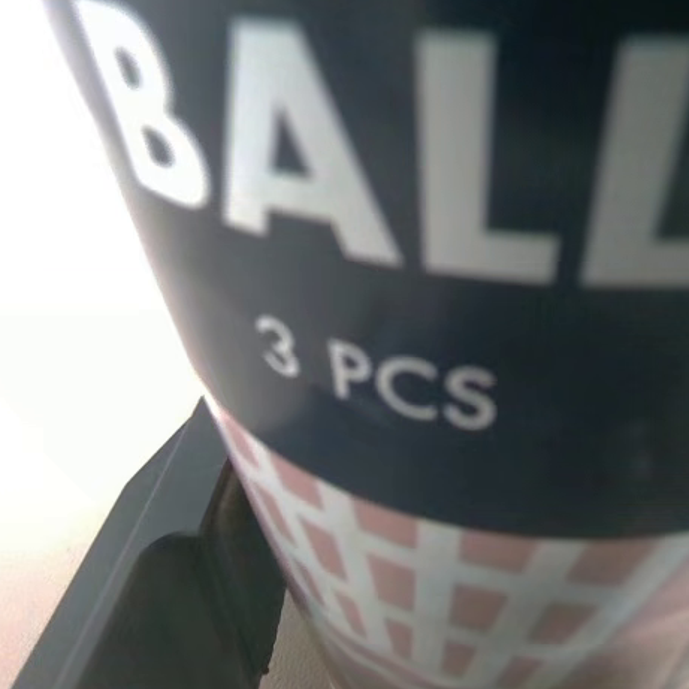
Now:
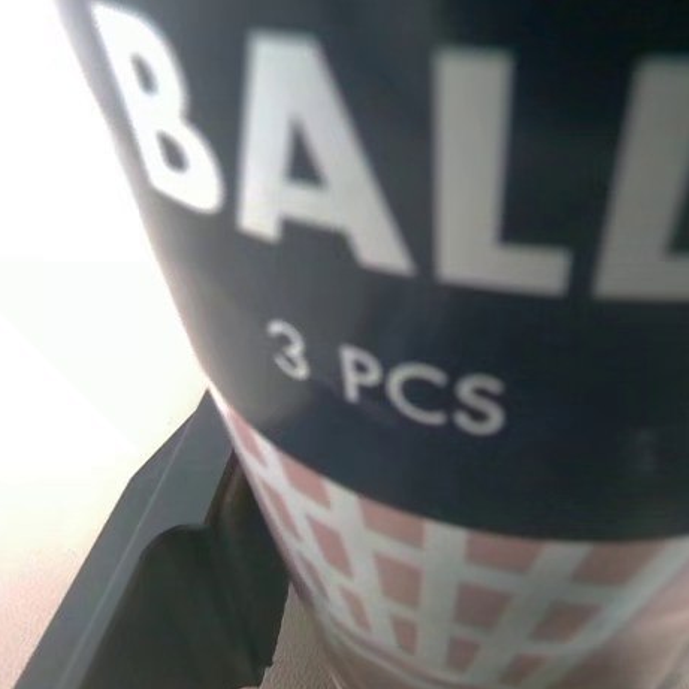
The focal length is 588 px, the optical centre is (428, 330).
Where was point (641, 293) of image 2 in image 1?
[620, 283]
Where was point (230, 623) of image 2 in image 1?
[222, 637]
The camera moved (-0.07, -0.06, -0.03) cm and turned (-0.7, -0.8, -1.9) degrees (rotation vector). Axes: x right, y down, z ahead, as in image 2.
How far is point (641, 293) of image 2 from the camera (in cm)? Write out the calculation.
In image 1: (620, 283)
Lens distortion: small
Corrected for the turn = (620, 283) rotated by (0.7, 0.8, 1.9) degrees = (631, 282)
Parallax in y = 282 - 293 = -11 px
Pixels from centre = 282 - 330 = -48 px
Depth = (focal length * move down - pixels from centre * move ahead) / parallax = (588 * (-0.06) - (-48) * (-0.03)) / (-11) = (-35.28 - 1.44) / (-11) = -36.72 / (-11) = 3.3 cm
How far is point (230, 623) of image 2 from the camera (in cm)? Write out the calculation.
In image 1: (222, 637)
Lens distortion: small
Corrected for the turn = (222, 637) rotated by (0.7, 0.8, 1.9) degrees = (223, 620)
Parallax in x = 223 - 230 = -7 px, too small to triangulate
Depth by eye ~ 6.2 cm
